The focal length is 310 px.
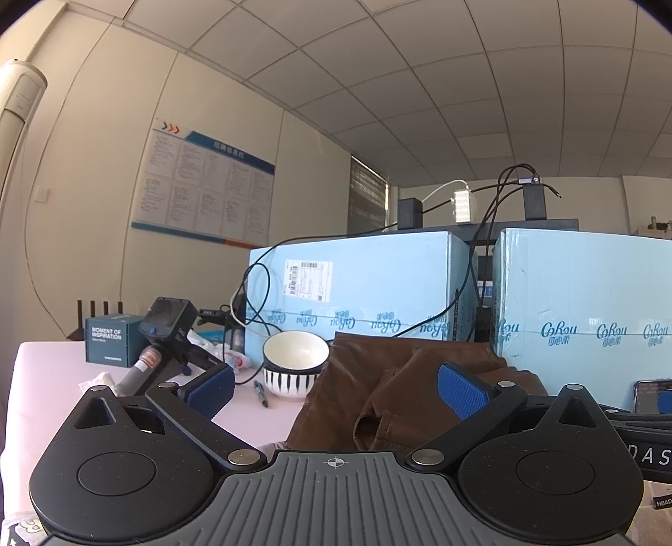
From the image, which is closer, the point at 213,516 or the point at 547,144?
the point at 213,516

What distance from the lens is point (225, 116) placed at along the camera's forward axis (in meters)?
2.079

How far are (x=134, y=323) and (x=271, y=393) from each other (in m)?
0.327

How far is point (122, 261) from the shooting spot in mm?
1543

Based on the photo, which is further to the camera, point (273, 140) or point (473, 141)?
point (473, 141)

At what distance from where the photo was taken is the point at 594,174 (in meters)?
2.788

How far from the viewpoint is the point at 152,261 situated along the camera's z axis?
1.717 meters

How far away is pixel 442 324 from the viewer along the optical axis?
423 mm

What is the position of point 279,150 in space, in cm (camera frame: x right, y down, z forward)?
(-52.3, -125.4, 259.1)

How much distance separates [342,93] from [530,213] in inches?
98.34

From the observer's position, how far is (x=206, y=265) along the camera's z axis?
2064mm

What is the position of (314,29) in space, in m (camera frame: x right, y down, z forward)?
(-0.155, -1.741, 1.553)

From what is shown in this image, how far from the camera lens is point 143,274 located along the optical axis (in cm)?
166.7

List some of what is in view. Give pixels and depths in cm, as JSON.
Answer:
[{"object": "striped bowl", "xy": [293, 360], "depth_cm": 51.7}, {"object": "brown leather-like garment", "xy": [378, 390], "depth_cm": 27.2}, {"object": "pen", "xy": [261, 392], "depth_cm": 48.1}, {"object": "dark box", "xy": [109, 340], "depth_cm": 50.8}]

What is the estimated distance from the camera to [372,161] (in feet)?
12.155

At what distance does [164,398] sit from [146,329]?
415 mm

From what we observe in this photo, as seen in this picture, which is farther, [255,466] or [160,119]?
[160,119]

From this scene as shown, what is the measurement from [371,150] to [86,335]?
352.0 cm
